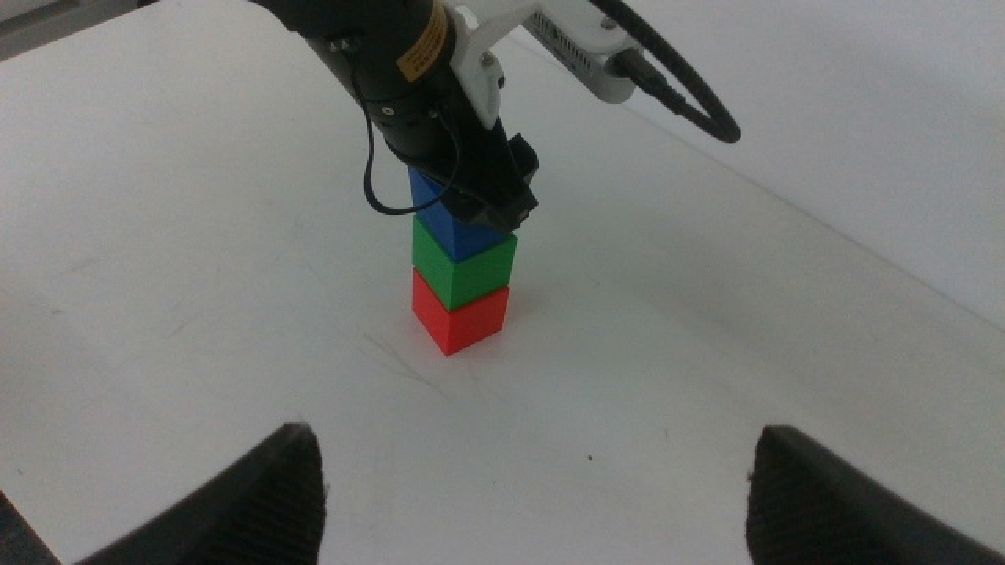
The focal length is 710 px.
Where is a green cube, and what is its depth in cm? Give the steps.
Location: (468, 280)
Opposite edges: (414, 260), (509, 277)
Size in pixels = √((509 - 414)² + (277 - 260)²) = 97 px
True size ≈ 6.7 cm
Depth = focal length × true size / size in pixels = 710 × 6.7 / 97 = 49.0 cm
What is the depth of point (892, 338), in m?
0.600
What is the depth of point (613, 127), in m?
0.728
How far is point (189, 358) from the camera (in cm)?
50.5
